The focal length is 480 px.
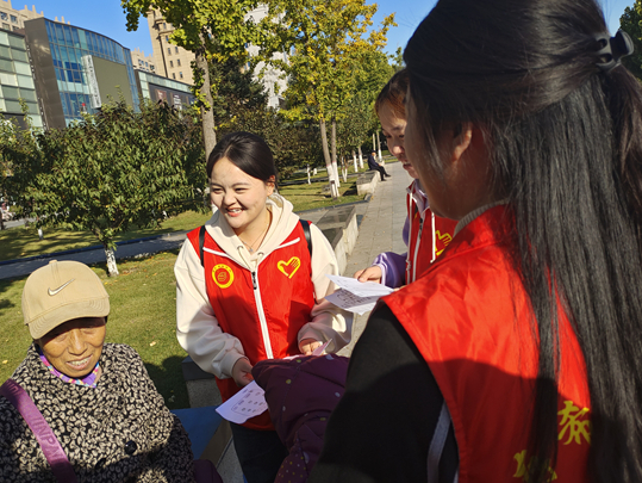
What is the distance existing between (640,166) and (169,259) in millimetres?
11200

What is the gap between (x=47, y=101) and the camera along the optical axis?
5138 cm

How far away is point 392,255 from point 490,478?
6.56ft

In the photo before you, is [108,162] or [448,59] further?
[108,162]

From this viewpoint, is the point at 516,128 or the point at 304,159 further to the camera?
the point at 304,159

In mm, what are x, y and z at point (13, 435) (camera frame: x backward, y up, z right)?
(-1591, -657, -1040)

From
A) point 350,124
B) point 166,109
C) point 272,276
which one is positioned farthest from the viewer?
point 350,124

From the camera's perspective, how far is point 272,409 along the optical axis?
1553 millimetres

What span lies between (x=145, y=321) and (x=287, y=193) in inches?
701

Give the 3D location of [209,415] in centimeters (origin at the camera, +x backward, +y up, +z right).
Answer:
(-311, -113, -73)

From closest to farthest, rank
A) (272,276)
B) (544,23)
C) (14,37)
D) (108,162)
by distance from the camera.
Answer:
(544,23), (272,276), (108,162), (14,37)

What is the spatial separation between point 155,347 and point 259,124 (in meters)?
17.7

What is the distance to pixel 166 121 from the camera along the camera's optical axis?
10795 millimetres

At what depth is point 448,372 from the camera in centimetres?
69

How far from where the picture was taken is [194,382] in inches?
135

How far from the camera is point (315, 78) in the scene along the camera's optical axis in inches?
635

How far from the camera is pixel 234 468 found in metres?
2.90

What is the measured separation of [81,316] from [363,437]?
1.44 m

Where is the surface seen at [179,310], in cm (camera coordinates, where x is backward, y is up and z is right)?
(-234, -34, -70)

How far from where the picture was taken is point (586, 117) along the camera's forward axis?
758 mm

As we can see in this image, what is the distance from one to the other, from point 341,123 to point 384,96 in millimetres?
25713

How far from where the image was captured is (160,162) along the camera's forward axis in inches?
378
